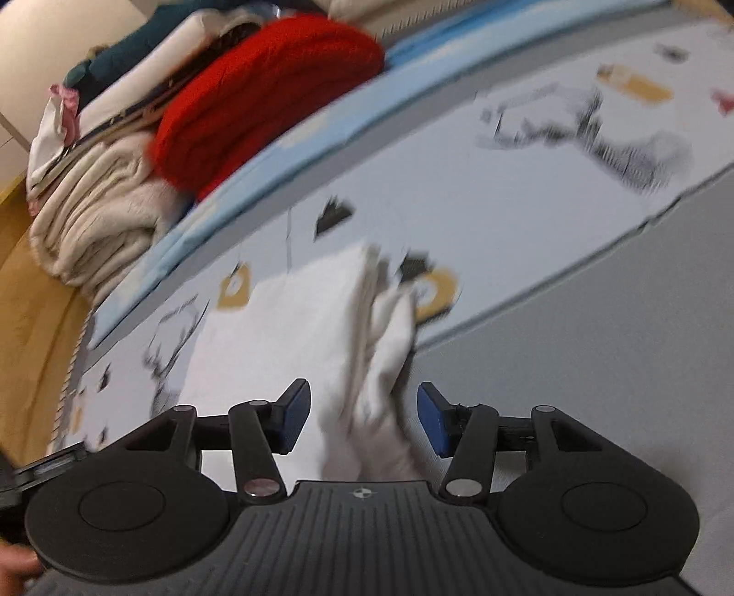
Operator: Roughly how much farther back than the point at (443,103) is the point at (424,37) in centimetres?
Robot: about 22.2cm
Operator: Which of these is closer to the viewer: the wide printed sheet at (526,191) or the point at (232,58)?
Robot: the wide printed sheet at (526,191)
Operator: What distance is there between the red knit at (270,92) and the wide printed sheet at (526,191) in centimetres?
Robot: about 57.7cm
